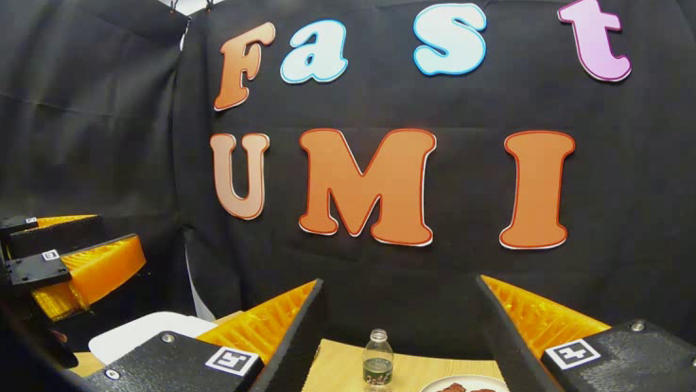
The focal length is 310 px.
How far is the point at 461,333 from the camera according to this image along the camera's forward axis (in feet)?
2.151

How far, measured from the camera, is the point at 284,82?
0.792 metres

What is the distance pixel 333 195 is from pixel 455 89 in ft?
1.353

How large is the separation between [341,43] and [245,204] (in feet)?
1.940

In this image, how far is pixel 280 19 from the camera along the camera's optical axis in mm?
787

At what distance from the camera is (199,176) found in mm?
969

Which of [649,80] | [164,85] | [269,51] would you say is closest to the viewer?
[649,80]

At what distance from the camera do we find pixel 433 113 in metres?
0.639

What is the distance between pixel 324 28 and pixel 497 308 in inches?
33.32

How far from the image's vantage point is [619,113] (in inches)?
17.90

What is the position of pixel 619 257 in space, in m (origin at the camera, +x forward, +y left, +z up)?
(0.481, -0.610, -0.203)

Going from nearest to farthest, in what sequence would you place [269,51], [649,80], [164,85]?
[649,80] → [269,51] → [164,85]

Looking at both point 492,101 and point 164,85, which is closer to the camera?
point 492,101

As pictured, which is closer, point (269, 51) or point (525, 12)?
point (525, 12)

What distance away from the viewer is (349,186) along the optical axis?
0.734 meters

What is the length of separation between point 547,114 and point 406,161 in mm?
348

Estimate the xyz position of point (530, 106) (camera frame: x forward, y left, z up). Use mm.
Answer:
(549, -398, 212)

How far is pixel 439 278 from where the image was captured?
0.670 meters

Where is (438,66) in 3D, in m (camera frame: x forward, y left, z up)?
(0.622, -0.206, 0.339)

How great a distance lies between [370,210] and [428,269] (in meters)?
0.211

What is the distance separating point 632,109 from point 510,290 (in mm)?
702

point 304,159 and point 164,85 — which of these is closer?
point 304,159

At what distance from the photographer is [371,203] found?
716 millimetres
